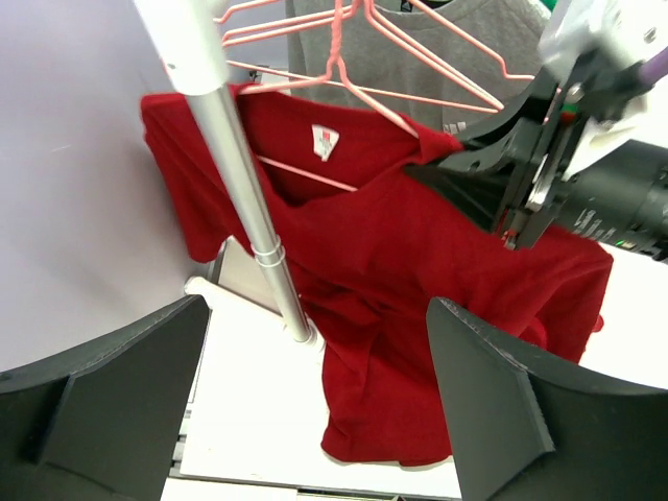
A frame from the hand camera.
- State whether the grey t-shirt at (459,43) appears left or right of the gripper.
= right
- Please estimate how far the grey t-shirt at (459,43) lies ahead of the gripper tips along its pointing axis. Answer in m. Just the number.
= 0.35
